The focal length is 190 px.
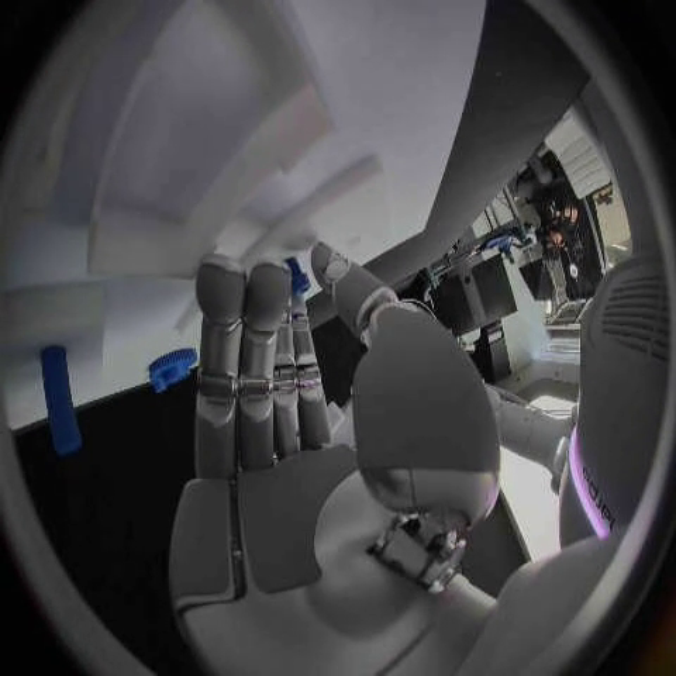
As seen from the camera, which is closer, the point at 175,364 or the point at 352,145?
the point at 352,145

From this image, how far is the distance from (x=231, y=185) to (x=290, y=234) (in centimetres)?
4.7

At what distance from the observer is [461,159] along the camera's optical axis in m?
0.094

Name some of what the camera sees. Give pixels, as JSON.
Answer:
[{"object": "blue peg", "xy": [61, 400]}]

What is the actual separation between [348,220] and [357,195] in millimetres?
22

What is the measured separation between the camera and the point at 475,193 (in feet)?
0.500

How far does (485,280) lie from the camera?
33.89 inches

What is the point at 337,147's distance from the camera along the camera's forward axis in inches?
2.40

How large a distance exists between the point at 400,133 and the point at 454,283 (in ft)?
3.874

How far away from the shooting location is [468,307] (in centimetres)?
95.6

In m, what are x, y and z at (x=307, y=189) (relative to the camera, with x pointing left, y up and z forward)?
(0.011, 0.054, 0.076)

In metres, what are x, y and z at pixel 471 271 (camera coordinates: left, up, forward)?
(-0.798, 0.306, 0.902)

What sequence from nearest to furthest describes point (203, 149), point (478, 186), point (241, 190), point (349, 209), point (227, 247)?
point (203, 149) < point (241, 190) < point (227, 247) < point (349, 209) < point (478, 186)

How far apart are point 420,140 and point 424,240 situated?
21.8 centimetres

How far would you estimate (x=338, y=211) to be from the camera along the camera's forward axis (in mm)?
103

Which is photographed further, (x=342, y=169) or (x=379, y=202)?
(x=379, y=202)

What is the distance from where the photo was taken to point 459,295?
0.981 meters

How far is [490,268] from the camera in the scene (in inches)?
32.58
